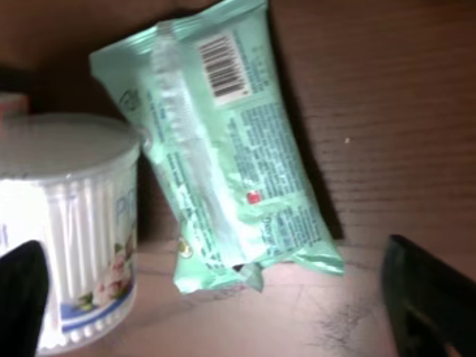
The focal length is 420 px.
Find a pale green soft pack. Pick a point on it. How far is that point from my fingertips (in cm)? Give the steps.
Where the fingertips would meet: pixel (206, 276), depth ≈ 9.5 cm
Pale green soft pack: pixel (187, 76), depth ≈ 18.1 cm
Ahead = object depth − fingertip depth = 18.1 − 9.5 = 8.6 cm
Right of the fingertips ≈ -0.8 cm
Down from the fingertips ≈ -5.4 cm
Distance = √(ahead² + right² + down²) = √(8.6² + (-0.8)² + (-5.4)²) = 10.2 cm
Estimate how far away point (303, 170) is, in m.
0.184
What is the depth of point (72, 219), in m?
0.162
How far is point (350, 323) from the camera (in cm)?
21.6
